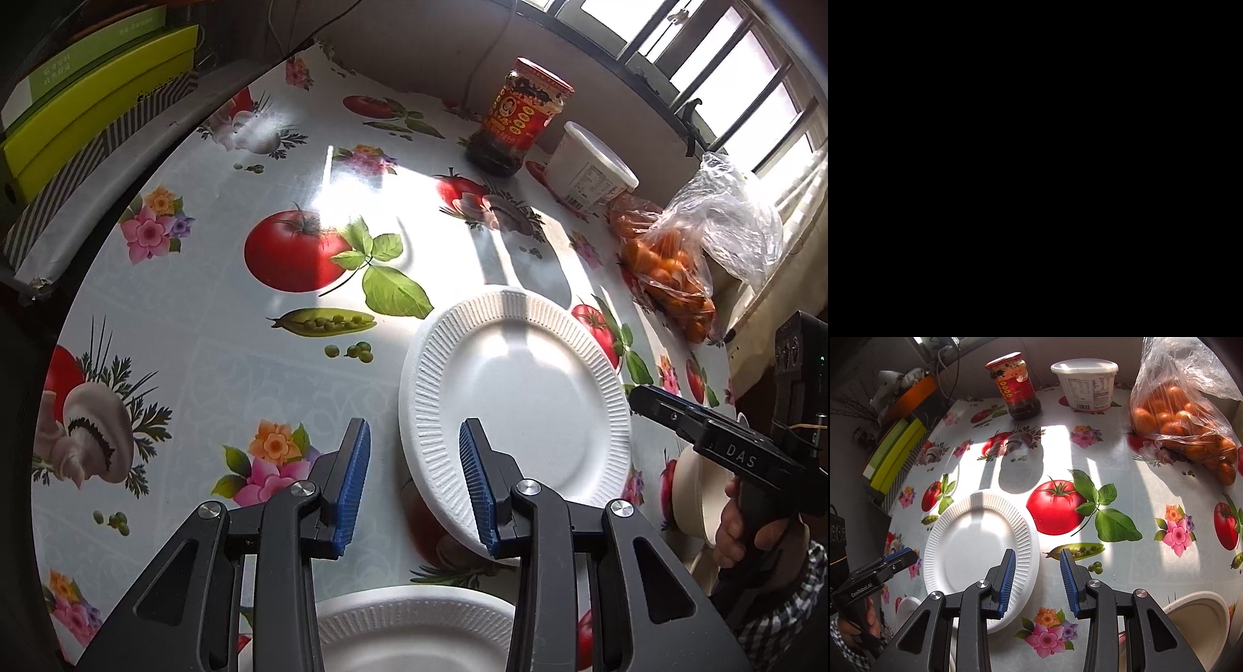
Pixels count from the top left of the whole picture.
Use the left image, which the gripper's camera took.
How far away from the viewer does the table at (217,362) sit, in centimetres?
13.9 centimetres.
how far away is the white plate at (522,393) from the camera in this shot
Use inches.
7.5 inches.
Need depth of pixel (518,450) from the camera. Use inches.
6.8 inches.
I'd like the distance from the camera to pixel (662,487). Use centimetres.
20.6 centimetres.
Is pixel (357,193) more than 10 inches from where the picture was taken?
No.
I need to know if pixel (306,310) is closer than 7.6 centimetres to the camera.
No.
